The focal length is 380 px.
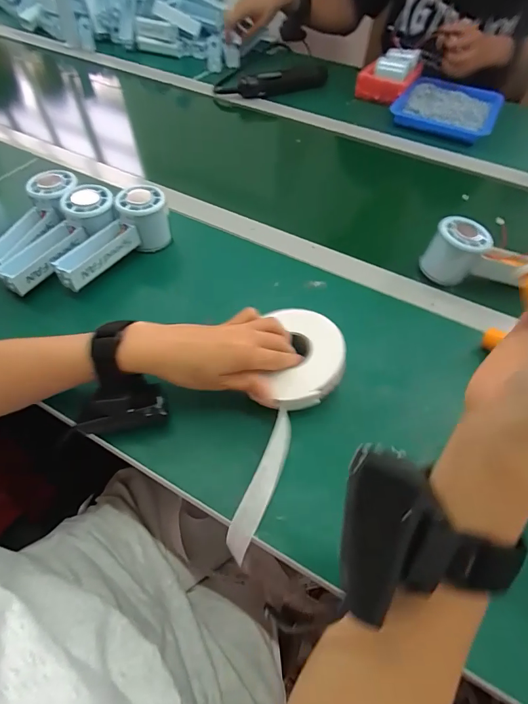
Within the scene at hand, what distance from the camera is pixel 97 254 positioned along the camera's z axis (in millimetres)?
416

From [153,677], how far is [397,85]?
36.89 inches

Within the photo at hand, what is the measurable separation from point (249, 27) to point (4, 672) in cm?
107.6

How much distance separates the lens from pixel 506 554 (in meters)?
0.17

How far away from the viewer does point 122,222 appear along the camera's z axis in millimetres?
439

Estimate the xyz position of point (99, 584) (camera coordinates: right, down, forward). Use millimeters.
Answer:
(-161, 228, 373)

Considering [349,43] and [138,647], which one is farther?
[349,43]

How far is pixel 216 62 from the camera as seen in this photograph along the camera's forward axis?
0.82 meters

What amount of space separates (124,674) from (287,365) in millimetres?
276

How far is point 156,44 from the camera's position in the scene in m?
0.85

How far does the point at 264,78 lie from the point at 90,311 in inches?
23.98

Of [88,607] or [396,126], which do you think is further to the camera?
[396,126]

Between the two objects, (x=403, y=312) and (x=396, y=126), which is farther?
(x=396, y=126)

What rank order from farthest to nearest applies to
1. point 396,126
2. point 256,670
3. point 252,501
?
point 396,126
point 256,670
point 252,501

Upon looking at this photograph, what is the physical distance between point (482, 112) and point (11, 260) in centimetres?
84.1

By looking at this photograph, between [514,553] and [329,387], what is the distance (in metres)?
0.18

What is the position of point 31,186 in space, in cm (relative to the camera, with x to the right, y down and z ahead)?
(-27.6, -19.6, 45.1)

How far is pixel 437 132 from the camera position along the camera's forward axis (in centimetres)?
67.9

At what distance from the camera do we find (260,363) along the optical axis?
324 millimetres

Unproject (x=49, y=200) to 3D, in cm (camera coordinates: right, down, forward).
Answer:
(-25.1, -17.7, 44.4)

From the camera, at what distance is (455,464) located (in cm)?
19.2

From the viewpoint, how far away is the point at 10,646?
20.4 cm

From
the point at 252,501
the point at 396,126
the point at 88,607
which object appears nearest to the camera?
the point at 252,501
